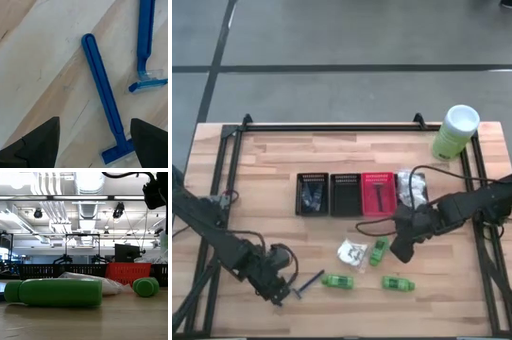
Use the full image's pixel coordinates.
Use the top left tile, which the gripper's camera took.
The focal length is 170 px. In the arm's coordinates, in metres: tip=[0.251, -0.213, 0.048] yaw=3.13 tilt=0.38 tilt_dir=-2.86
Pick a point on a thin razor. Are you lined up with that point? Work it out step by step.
Thin razor: at (106, 109)
Where the gripper would land: (75, 107)
Error right in the image ≈ 0.023 m
Error up in the image ≈ -0.001 m
Image right, in the arm's axes = (cos(yaw), sin(yaw)) = (cos(3.13), sin(3.13)) = (-1.000, 0.012)
Image up, in the arm's axes = (-sin(yaw), cos(yaw)) = (-0.012, -1.000)
Move = error right * image right + error up * image up = 0.023 * (-1.000, 0.012) + (-0.001) * (-0.012, -1.000) = (-0.023, 0.001) m
New position = tip + move = (0.251, -0.213) + (-0.023, 0.001) = (0.228, -0.212) m
Distance to move = sqrt((-0.023)^2 + 0.001^2) = 0.023 m
Lined up (within 0.02 m)? 0.023 >= 0.02, so no
